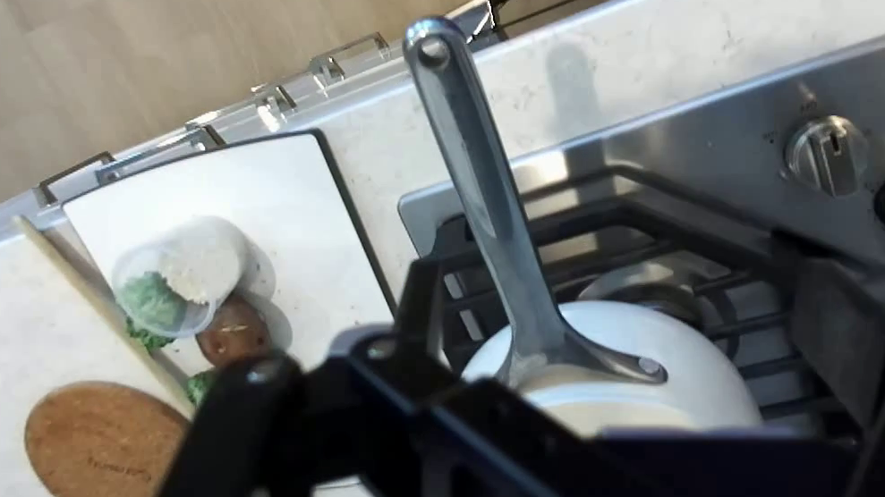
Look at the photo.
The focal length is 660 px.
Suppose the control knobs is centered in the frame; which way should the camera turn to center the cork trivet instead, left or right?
Left.

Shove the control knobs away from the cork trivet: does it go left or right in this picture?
Right.

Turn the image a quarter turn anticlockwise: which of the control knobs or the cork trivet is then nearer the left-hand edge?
The control knobs.

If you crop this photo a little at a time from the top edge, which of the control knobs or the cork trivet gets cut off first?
The control knobs.

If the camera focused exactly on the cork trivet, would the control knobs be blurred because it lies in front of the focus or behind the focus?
In front of the focus.

